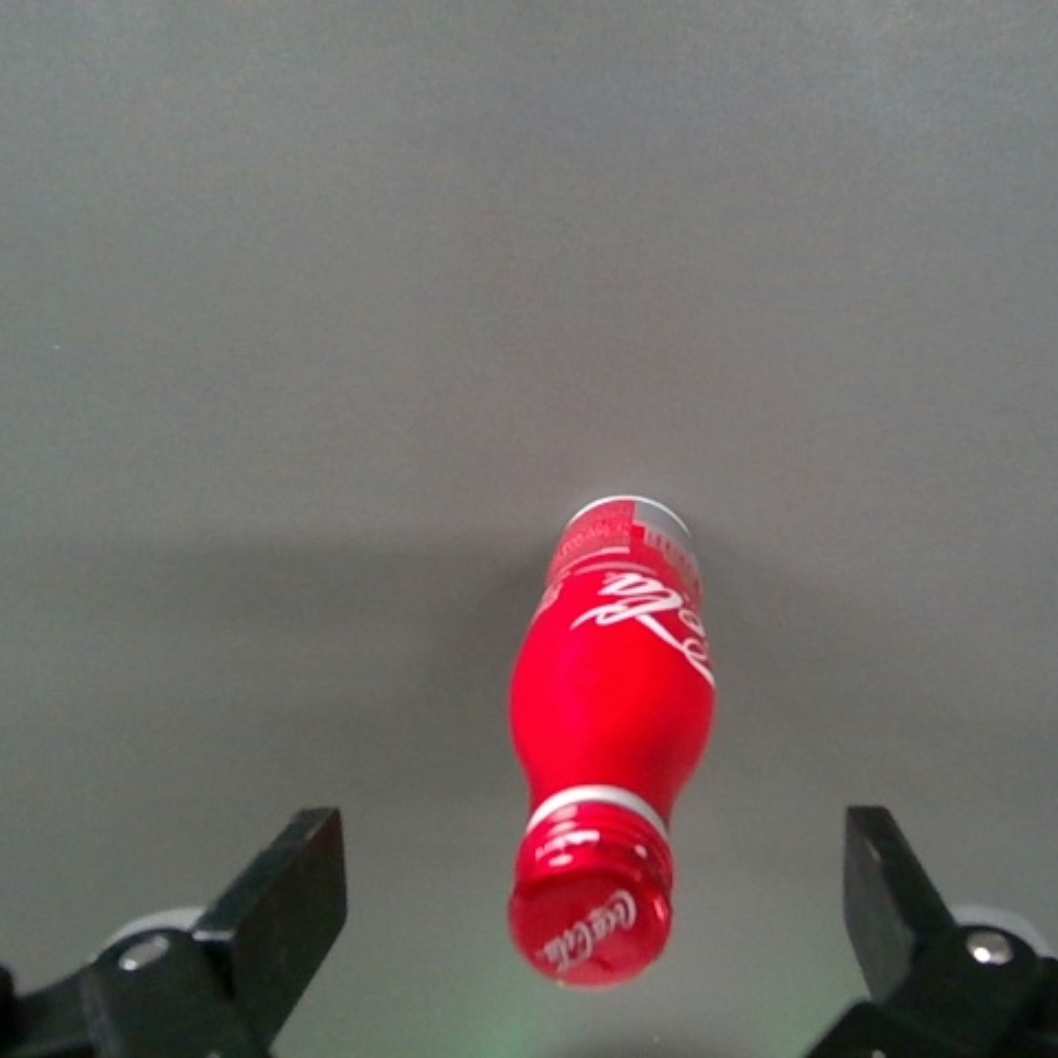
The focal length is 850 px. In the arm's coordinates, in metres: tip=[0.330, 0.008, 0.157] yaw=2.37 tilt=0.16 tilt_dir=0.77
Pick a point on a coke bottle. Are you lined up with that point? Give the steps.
Coke bottle: pixel (611, 684)
Going straight down, the gripper lands at: (584, 822)
Offset right in the image ≈ 0.004 m
Offset up in the image ≈ 0.011 m
Image right, in the arm's axes = (cos(yaw), sin(yaw)) = (cos(2.37), sin(2.37)) = (-0.717, 0.697)
Image up, in the arm's axes = (-sin(yaw), cos(yaw)) = (-0.697, -0.717)
Move = offset right * image right + offset up * image up = 0.004 * (-0.717, 0.697) + 0.011 * (-0.697, -0.717) = (-0.011, -0.005) m
Target = tip + move = (0.330, 0.008) + (-0.011, -0.005) = (0.319, 0.003) m
Distance to move = sqrt((-0.011)^2 + (-0.005)^2) = 0.012 m
Lined up (within 0.02 m)? 0.012 < 0.02, so yes
